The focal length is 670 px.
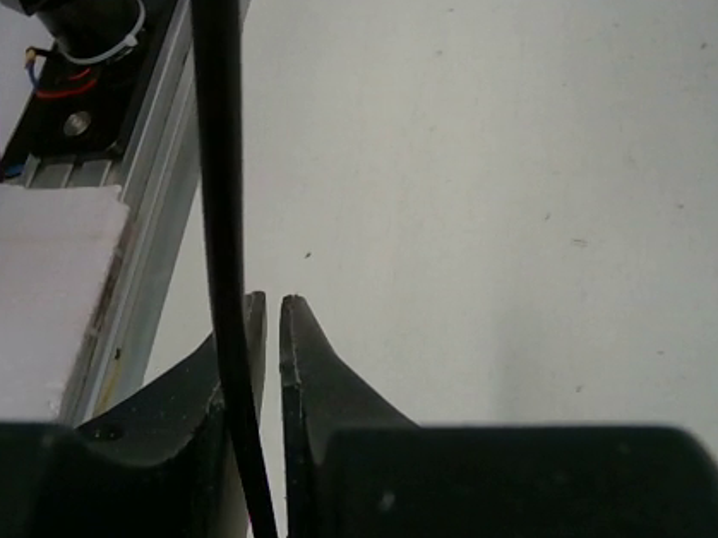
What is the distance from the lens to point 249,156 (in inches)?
15.04

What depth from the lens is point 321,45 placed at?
1.349ft

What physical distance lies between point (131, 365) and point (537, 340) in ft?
0.66

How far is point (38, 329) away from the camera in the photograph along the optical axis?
35.8cm

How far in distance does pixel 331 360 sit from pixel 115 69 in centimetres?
40.2

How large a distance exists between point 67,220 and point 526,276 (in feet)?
0.88

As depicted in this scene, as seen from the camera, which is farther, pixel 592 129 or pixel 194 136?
pixel 194 136

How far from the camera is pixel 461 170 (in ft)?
1.12

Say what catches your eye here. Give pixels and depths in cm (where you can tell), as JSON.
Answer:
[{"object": "cord", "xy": [211, 74]}, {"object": "metal rail", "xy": [163, 160], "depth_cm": 41.6}]

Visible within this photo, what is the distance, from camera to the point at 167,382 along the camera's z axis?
0.305ft

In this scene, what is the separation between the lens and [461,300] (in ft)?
1.01

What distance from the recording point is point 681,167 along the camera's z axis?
1.026 feet

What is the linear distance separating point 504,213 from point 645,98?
0.298 ft

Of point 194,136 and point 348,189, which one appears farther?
point 194,136

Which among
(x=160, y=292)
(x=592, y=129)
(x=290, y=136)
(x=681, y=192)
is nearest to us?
(x=681, y=192)

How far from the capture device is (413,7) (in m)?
0.41

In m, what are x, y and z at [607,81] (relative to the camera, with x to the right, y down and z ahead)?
(0.125, -0.095, 0.344)

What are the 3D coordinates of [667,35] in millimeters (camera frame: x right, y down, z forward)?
(157, -119, 349)
